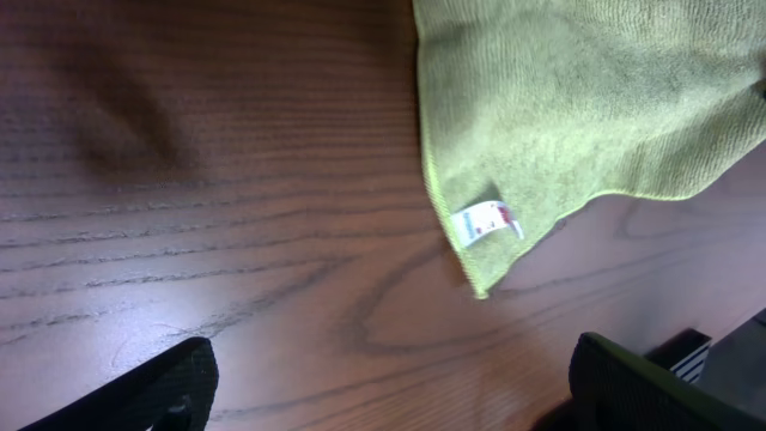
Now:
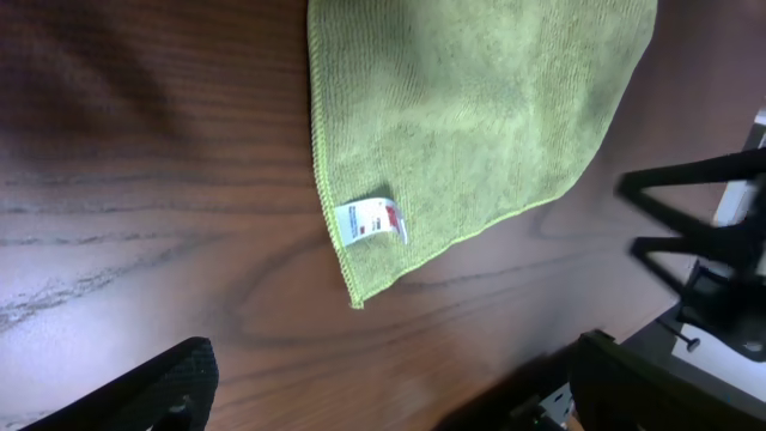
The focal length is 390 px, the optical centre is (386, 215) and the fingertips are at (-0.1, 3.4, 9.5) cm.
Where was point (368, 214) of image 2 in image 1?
[481, 217]
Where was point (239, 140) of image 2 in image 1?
[365, 174]
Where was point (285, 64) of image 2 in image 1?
[395, 104]
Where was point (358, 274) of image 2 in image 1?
[479, 269]
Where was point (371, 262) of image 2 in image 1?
[489, 256]
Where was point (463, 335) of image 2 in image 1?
[555, 339]
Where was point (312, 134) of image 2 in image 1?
[426, 160]
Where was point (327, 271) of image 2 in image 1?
[443, 277]
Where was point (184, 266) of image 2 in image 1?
[326, 285]
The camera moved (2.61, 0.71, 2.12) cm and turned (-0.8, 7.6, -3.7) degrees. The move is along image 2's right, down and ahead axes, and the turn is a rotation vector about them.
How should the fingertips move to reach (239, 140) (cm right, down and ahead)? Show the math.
In image 1: (365, 174)
Lens distortion: small
With the camera's turn undone = (365, 174) rotated by (0.8, -7.6, 3.7) degrees = (315, 165)
Shift in x = 315 - 239 = 76 px
Pixels from centre = 315 - 386 = -71 px
Depth = (focal length * move right - pixels from centre * move ahead) / shift = (390 * 2.61 - (-71) * 2.12) / 76 = (1017.9 - (-150.52)) / 76 = 1168.42 / 76 = 15.4 cm
Right of the camera = (x - centre x) * depth / focal length = (239 - 386) * 15.4 / 390 = -5.8 cm
Down from the camera = (y - centre y) * depth / focal length = (140 - 215) * 15.4 / 390 = -3.0 cm
From the fingertips = (right, down, depth) - fingertips = (-5.8, -3.0, 15.4) - (-0.1, 3.4, 9.5) = (-5.7, -6.4, 5.9) cm
Between the fingers? no
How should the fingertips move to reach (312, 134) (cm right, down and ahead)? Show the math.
In image 1: (426, 160)
Lens distortion: small
With the camera's turn undone = (426, 160) rotated by (0.8, -7.6, 3.7) degrees = (378, 156)
Shift in x = 378 - 312 = 66 px
Pixels from centre = 378 - 386 = -8 px
Depth = (focal length * move right - pixels from centre * move ahead) / shift = (390 * 2.61 - (-8) * 2.12) / 66 = (1017.9 - (-16.96)) / 66 = 1034.86 / 66 = 15.7 cm
Right of the camera = (x - centre x) * depth / focal length = (312 - 386) * 15.7 / 390 = -3.0 cm
Down from the camera = (y - centre y) * depth / focal length = (134 - 215) * 15.7 / 390 = -3.3 cm
From the fingertips = (right, down, depth) - fingertips = (-3.0, -3.3, 15.7) - (-0.1, 3.4, 9.5) = (-2.9, -6.7, 6.2) cm
Between the fingers? no
